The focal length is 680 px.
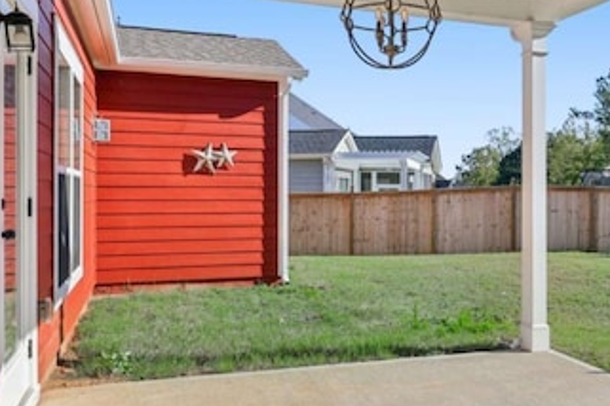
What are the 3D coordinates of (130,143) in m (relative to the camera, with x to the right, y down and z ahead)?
(-1.86, -0.66, 7.57)

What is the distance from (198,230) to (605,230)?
26.1 feet

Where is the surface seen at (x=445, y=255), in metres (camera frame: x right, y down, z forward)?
(2.58, 0.95, 12.12)

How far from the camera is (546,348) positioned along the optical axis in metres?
4.81

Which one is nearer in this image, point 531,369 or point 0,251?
point 0,251

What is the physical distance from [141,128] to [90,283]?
1798mm

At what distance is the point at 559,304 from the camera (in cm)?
680

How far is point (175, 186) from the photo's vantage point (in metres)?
7.79

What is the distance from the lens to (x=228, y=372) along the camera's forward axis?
444cm

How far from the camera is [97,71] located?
7.42m

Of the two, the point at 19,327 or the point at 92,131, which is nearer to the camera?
the point at 19,327

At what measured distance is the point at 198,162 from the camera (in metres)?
7.82

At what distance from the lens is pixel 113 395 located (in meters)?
4.03

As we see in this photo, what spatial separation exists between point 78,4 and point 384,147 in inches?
773

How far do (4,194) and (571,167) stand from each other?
1845cm

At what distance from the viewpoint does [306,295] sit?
7404 millimetres

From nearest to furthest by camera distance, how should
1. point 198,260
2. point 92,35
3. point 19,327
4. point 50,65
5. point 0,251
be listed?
point 0,251 < point 19,327 < point 50,65 < point 92,35 < point 198,260

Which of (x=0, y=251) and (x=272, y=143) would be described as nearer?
(x=0, y=251)

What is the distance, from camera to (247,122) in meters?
8.03

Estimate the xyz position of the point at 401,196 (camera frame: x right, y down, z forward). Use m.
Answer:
(1.88, -0.13, 12.85)

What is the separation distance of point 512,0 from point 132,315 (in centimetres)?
413

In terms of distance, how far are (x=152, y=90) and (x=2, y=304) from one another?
5011 mm

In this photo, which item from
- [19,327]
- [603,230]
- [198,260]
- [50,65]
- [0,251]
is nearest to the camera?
[0,251]
